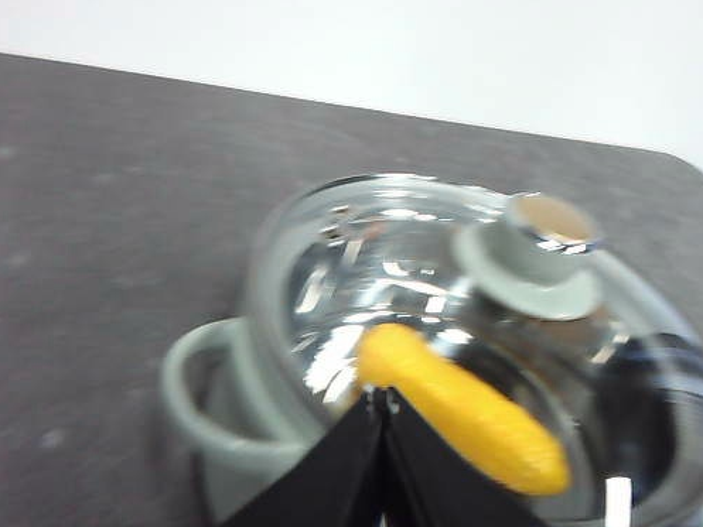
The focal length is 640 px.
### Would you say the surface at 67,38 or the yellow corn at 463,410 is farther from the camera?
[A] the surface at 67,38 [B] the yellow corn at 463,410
[A]

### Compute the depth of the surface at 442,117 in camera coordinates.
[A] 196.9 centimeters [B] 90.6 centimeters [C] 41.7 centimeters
[B]

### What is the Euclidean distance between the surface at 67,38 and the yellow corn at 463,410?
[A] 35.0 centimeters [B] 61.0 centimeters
[B]

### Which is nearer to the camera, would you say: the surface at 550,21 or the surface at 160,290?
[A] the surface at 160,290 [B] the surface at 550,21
[A]

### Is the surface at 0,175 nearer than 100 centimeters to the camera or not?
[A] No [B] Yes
[B]

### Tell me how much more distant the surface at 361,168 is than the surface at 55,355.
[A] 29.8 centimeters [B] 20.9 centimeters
[A]

